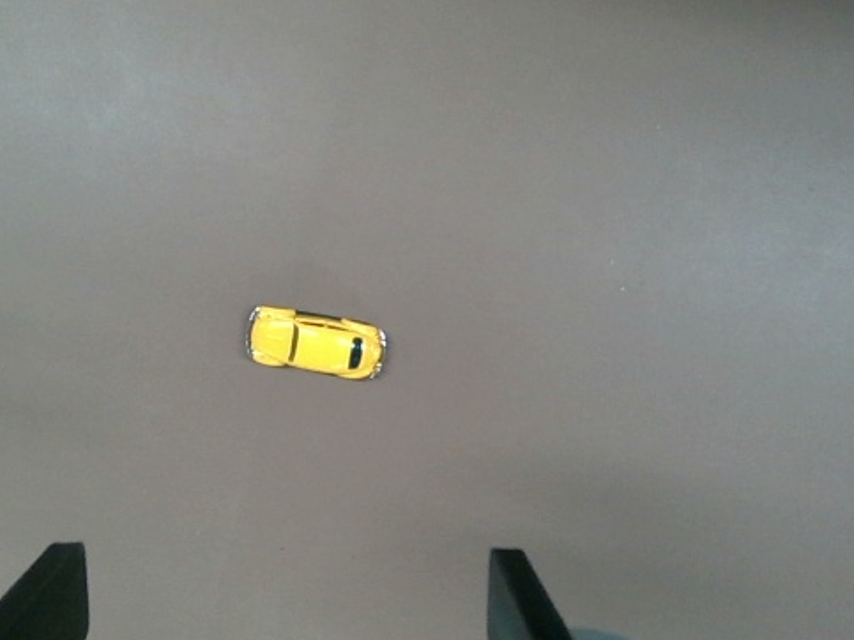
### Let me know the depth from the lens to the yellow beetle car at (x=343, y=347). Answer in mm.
~537 mm

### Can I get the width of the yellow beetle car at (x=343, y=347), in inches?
~1.8 in

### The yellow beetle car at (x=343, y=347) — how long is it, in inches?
~4.4 in

